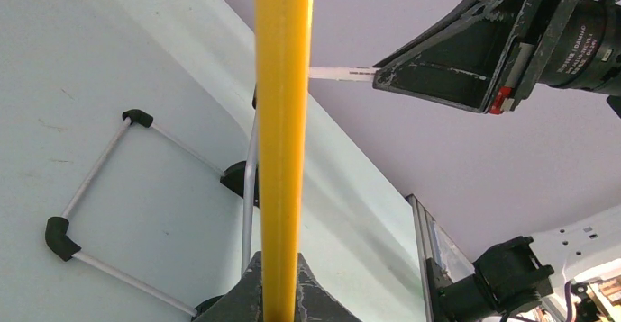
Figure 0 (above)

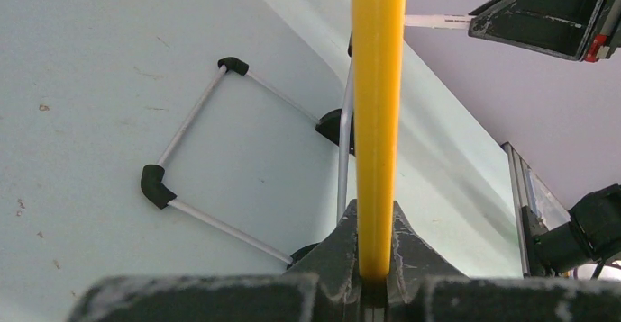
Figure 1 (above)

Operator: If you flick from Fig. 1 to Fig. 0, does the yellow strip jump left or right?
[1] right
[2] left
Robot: 2
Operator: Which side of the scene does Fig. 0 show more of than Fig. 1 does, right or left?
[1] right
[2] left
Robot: 1
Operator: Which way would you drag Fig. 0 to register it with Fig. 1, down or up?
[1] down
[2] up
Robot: 2
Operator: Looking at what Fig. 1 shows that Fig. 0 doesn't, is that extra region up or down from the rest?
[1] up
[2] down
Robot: 2
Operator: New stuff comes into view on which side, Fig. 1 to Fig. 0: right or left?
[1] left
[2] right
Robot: 2
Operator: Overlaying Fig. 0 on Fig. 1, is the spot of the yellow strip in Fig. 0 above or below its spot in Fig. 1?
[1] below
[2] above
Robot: 1
